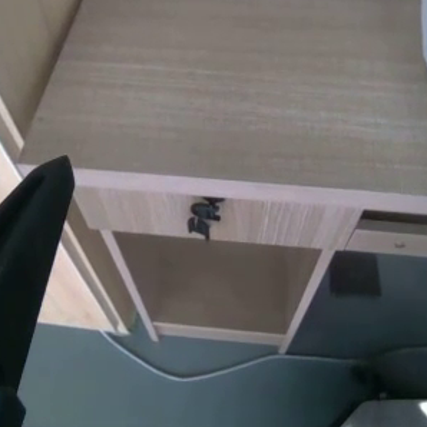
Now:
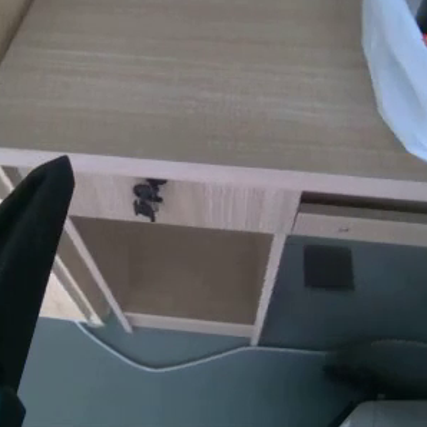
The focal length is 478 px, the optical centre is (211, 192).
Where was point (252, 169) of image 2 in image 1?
[321, 189]
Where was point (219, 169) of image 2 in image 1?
[286, 189]
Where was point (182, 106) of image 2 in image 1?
[242, 123]
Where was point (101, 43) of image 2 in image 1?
[152, 56]
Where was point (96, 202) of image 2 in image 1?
[148, 219]
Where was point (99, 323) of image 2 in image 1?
[125, 332]
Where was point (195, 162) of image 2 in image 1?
[261, 182]
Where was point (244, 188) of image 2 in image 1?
[304, 206]
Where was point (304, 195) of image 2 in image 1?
[365, 213]
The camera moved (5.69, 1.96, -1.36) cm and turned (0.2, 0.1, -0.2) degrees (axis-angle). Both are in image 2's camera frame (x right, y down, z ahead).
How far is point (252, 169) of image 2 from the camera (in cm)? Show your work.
Match in image 1: (321, 189)
Lens distortion: small
Corrected for the turn = (321, 189) rotated by (-0.2, -0.1, 0.2) degrees = (320, 191)
Parallax in x = 320 - 252 = 68 px
Pixels from centre = 320 - 211 = 109 px
Depth = (focal length * move right - pixels from centre * move ahead) / parallax = (478 * 5.69 - 109 * (-1.36)) / 68 = (2719.82 - (-148.24)) / 68 = 2868.06 / 68 = 42.2 cm
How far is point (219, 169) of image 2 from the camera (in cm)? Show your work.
Match in image 1: (286, 189)
Lens distortion: small
Corrected for the turn = (286, 189) rotated by (-0.2, -0.1, 0.2) degrees = (285, 191)
Parallax in x = 285 - 219 = 66 px
Pixels from centre = 285 - 211 = 74 px
Depth = (focal length * move right - pixels from centre * move ahead) / parallax = (478 * 5.69 - 74 * (-1.36)) / 66 = (2719.82 - (-100.64)) / 66 = 2820.46 / 66 = 42.7 cm
